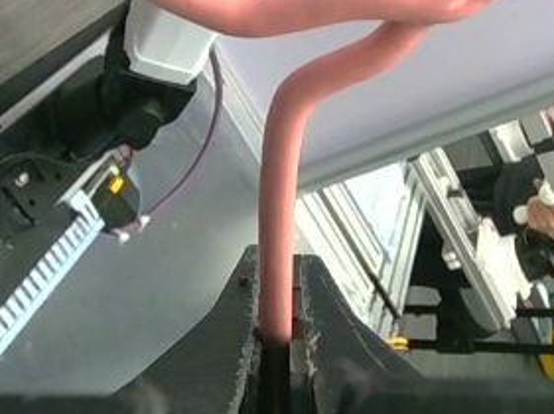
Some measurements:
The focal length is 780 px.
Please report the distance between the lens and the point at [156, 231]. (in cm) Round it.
75 cm from the camera.

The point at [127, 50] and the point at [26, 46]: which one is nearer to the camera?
the point at [127, 50]

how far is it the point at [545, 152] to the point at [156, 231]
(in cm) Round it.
~53 cm

